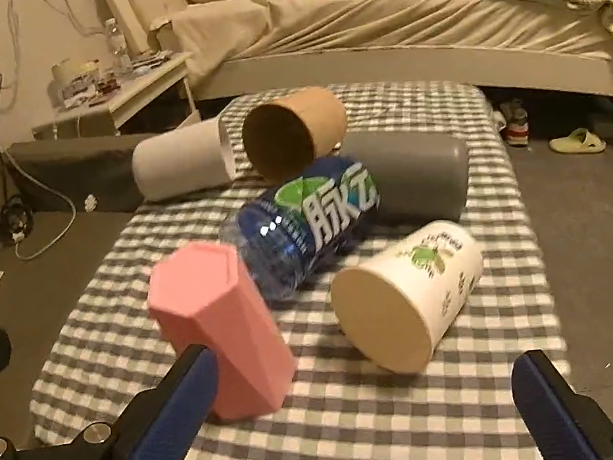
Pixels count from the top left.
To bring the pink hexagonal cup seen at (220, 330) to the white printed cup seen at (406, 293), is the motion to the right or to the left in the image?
right
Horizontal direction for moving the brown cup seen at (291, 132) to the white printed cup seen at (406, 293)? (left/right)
right
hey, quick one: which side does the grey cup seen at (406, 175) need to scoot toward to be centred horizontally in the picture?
left
